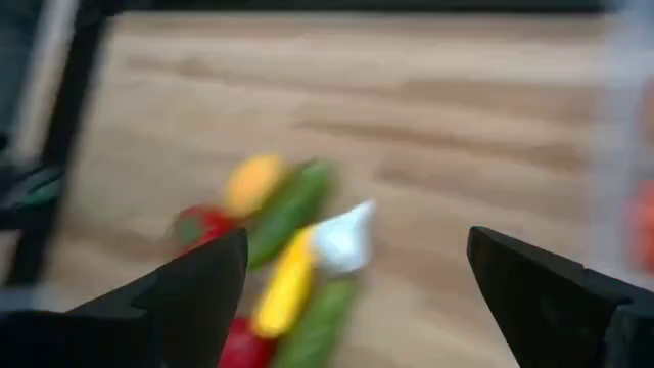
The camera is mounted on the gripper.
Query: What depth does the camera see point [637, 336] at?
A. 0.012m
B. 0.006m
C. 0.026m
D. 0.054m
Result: D
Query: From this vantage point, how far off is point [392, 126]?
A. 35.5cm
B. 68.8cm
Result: A
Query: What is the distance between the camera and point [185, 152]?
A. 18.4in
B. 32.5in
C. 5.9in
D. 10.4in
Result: A
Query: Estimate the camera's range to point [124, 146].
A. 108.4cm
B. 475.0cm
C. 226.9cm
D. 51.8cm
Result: D
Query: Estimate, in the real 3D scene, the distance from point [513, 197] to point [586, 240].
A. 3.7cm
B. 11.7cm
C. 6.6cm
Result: C
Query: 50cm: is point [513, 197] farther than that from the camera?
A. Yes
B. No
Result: B
